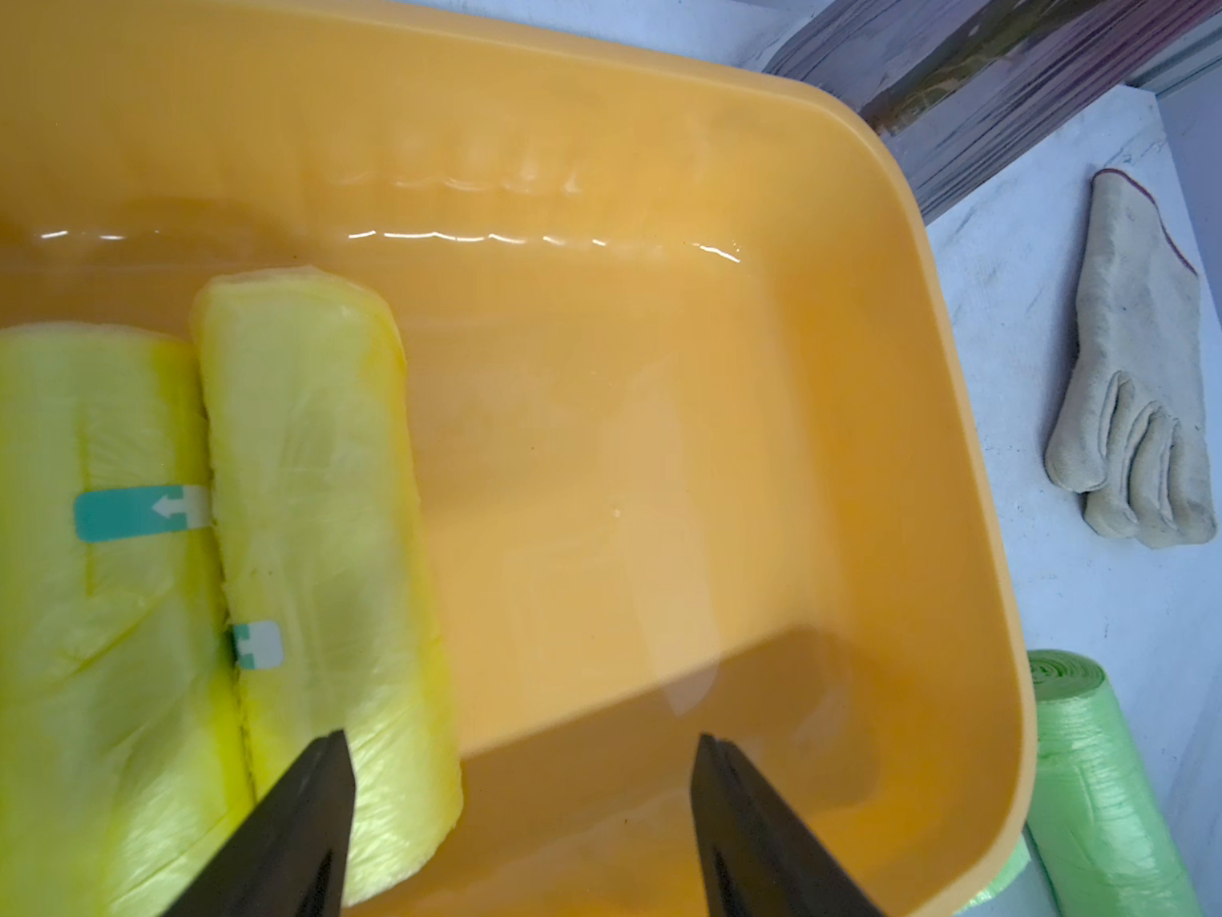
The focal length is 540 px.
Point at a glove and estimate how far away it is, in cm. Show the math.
Location: (1135, 391)
Opposite edges: (1108, 167), (1134, 538)
Size in the image = sqrt((1134 - 1108)^2 + (538 - 167)^2) = 372 px
Actual size ≈ 25.0 cm
Depth = focal length * actual size / size in the image = 540 * 25.0 / 372 = 36.3 cm
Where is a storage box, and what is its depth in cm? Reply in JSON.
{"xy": [661, 201], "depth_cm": 21.3}
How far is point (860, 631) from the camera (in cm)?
22.9
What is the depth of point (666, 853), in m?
0.183
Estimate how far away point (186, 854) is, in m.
0.109
